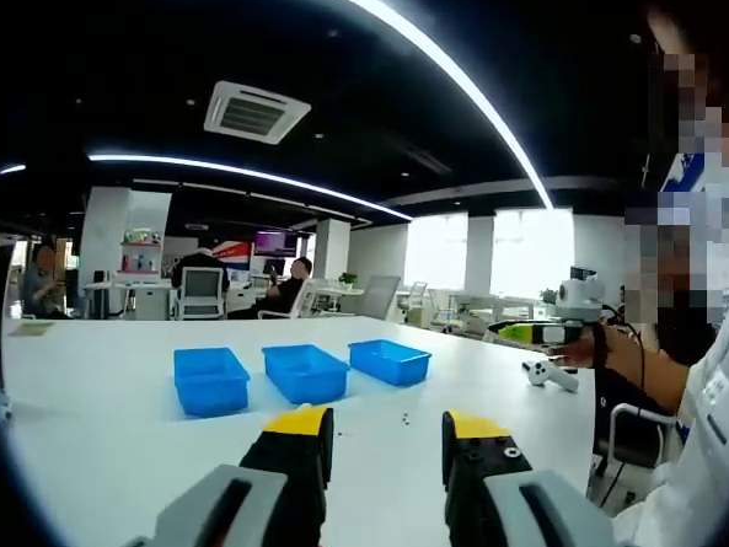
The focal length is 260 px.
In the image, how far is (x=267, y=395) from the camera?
0.398 m

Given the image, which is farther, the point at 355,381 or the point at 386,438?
the point at 355,381

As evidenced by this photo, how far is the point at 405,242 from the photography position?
5069 millimetres

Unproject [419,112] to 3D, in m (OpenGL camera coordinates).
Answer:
(0.534, 1.665, -2.272)

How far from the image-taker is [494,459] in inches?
2.30

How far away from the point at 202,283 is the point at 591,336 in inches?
107.83

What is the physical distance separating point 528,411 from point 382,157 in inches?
137.14

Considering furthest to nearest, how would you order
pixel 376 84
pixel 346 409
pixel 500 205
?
pixel 500 205, pixel 376 84, pixel 346 409

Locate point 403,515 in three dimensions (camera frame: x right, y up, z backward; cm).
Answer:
(3.2, -21.7, -15.8)

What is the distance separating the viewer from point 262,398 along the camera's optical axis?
1.251 feet

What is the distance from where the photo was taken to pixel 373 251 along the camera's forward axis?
18.088 feet

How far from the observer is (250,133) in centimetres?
229.7

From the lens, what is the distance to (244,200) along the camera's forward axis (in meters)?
4.829

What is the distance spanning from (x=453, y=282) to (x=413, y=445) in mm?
4461

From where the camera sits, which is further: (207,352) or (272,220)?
(272,220)

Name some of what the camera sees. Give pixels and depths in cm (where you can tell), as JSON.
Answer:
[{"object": "white bench", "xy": [116, 406]}, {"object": "white game controller", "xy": [550, 371], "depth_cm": 45.0}]

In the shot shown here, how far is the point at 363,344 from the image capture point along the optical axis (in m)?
0.630

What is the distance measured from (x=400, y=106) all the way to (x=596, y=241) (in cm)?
340.1
